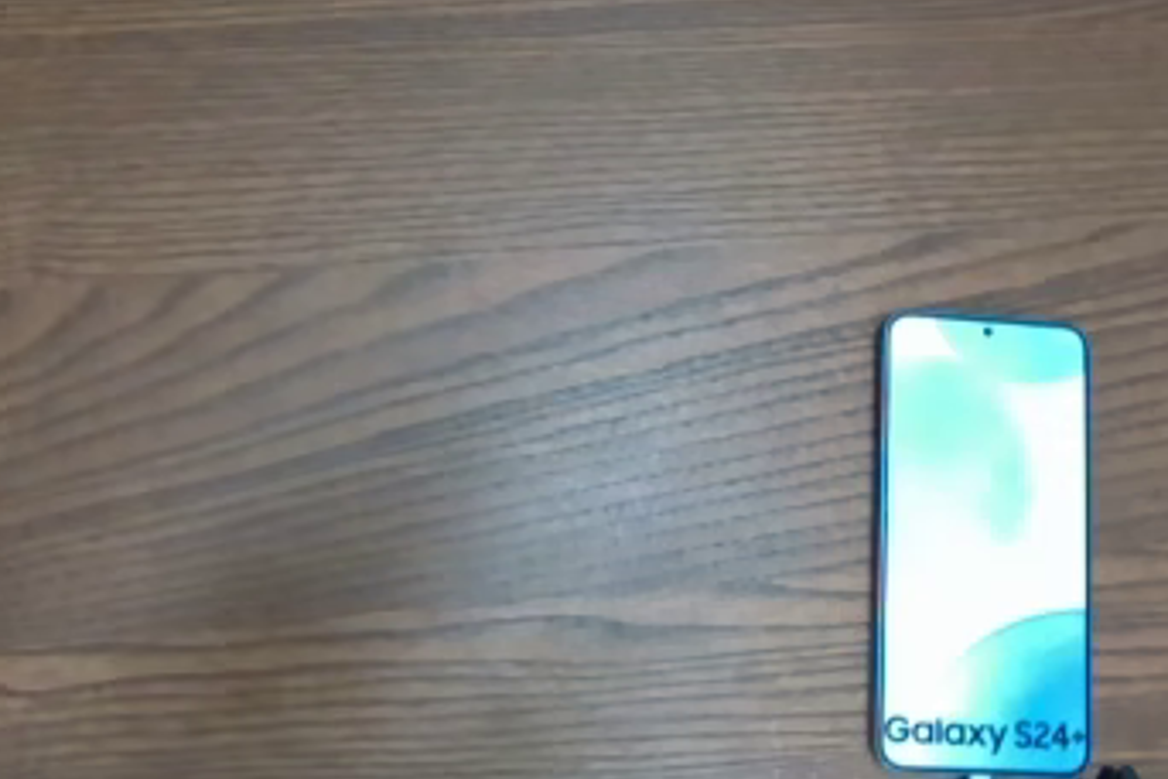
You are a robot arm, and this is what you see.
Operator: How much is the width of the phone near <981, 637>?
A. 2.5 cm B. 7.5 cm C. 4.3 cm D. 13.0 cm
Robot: B
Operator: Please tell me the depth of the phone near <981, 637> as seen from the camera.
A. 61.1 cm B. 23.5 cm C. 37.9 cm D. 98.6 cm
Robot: C
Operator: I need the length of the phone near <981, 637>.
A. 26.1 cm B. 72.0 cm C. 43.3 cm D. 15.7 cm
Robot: D
